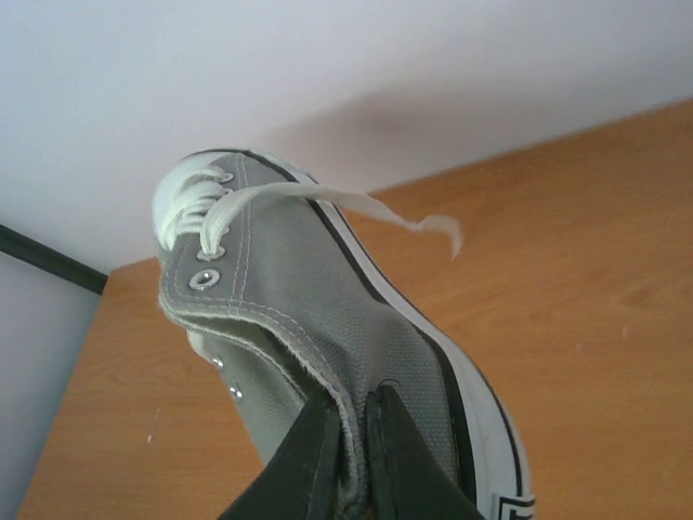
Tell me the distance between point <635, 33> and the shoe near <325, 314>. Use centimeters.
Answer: 38.3 cm.
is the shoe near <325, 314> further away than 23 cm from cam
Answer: No.
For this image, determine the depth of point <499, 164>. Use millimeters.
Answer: 465 mm.
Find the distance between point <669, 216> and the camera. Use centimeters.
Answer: 35.6 cm.
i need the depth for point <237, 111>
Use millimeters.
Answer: 424 mm.
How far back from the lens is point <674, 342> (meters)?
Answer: 0.312 m.
